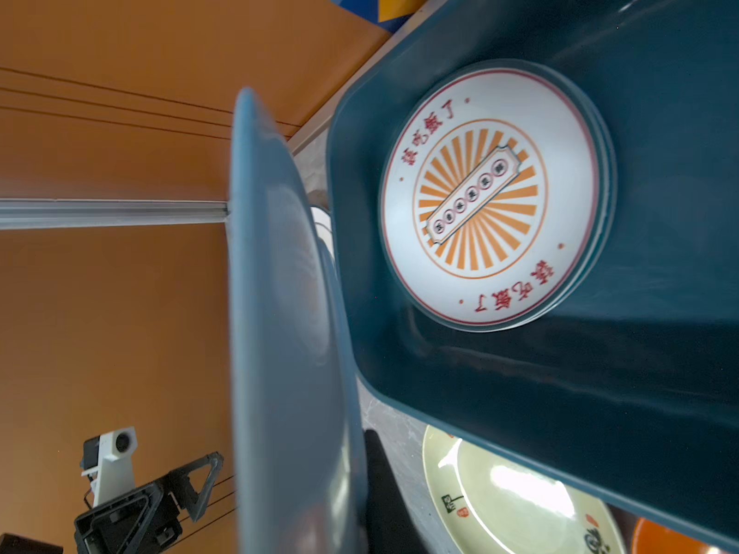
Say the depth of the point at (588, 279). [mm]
208 mm
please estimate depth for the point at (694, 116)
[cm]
16.8 cm
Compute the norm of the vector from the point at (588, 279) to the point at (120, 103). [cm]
49.2 cm
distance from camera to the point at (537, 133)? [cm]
19.7 cm
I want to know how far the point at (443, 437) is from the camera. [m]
0.313 m
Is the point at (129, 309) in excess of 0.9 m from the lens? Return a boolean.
false
